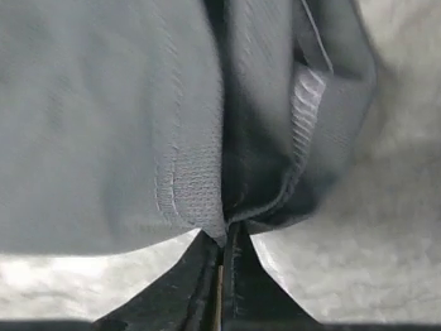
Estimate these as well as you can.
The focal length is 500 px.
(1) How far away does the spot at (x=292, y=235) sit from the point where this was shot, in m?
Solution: roughly 0.162 m
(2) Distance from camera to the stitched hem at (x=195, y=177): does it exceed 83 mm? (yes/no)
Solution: yes
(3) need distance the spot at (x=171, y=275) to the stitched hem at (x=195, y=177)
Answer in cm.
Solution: roughly 5.1 cm
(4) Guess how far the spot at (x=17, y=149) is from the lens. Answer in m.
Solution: roughly 0.178 m
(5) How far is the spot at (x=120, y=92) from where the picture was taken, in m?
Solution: roughly 0.159 m
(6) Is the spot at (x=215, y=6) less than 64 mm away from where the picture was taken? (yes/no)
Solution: no
